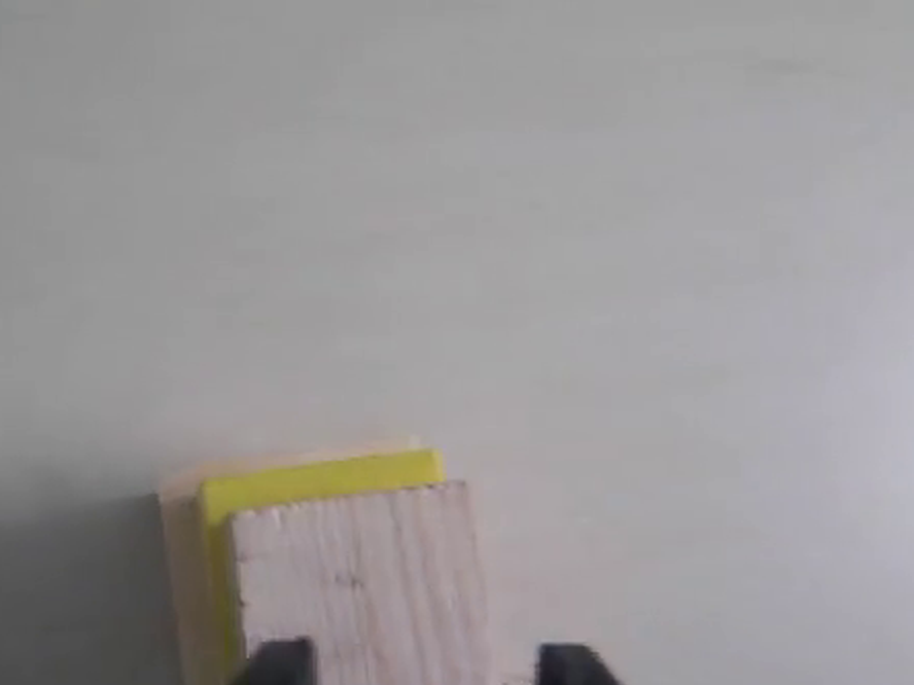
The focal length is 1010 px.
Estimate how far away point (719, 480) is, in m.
0.431
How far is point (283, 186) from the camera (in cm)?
39.4
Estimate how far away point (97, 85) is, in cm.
37.9
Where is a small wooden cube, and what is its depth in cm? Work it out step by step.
Position in the image: (369, 574)
Endpoints: (244, 637), (483, 604)
Size in pixels = √((483 - 244)² + (637 - 604)²) = 241 px
Physical size ≈ 4.7 cm
Depth = focal length × physical size / size in pixels = 1010 × 4.7 / 241 = 19.7 cm
